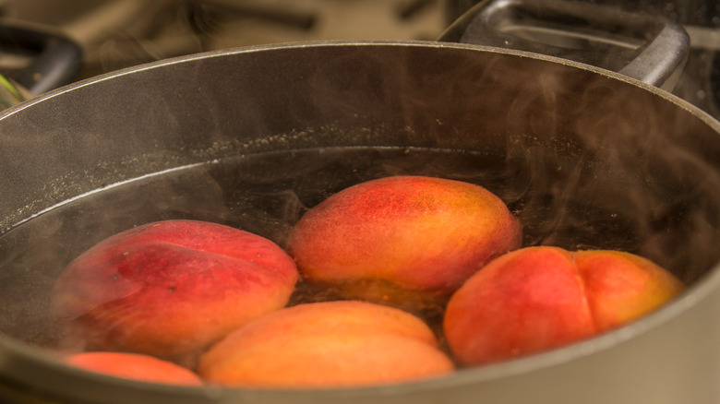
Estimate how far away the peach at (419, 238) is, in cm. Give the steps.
Edges: (288, 238), (522, 238)
Real span ≈ 6.5 cm
Apparent span = 522 - 288 = 234 px
Focal length ≈ 1900 px
Depth = focal length * real span / apparent span = 1900 * 6.5 / 234 = 52.8 cm
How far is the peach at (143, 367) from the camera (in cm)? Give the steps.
Edges: (65, 359), (202, 380)
Real span ≈ 3.5 cm
Apparent span = sqrt((202 - 65)^2 + (380 - 359)^2) = 139 px
Depth = focal length * real span / apparent span = 1900 * 3.5 / 139 = 47.8 cm
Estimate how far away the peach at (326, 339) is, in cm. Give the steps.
Edges: (198, 365), (444, 352)
Real span ≈ 6.2 cm
Apparent span = sqrt((444 - 198)^2 + (365 - 352)^2) = 246 px
Depth = focal length * real span / apparent span = 1900 * 6.2 / 246 = 47.9 cm
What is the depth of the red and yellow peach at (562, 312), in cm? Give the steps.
Edges: (444, 335), (673, 275)
Real span ≈ 6.1 cm
Apparent span = sqrt((673 - 444)^2 + (335 - 275)^2) = 237 px
Depth = focal length * real span / apparent span = 1900 * 6.1 / 237 = 48.9 cm
